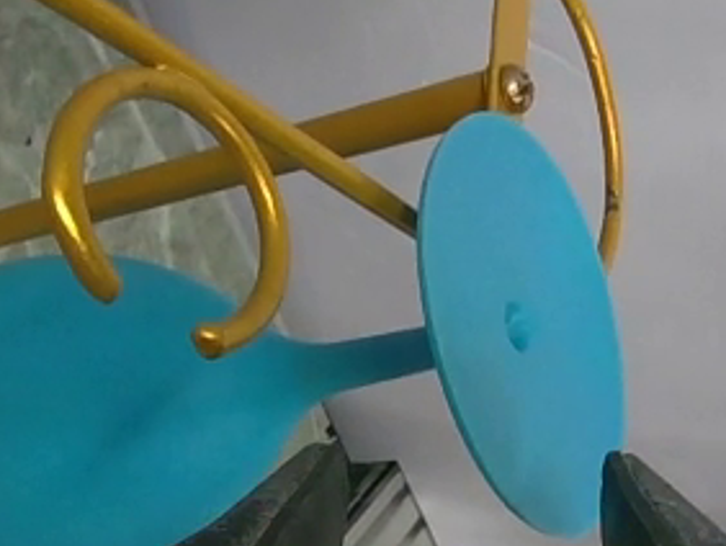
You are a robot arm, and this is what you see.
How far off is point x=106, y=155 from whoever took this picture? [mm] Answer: 555 millimetres
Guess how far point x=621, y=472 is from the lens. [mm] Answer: 130 millimetres
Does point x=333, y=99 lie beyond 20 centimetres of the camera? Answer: Yes
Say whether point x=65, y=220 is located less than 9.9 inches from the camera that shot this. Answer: Yes
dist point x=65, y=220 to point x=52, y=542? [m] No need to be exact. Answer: 0.12 metres
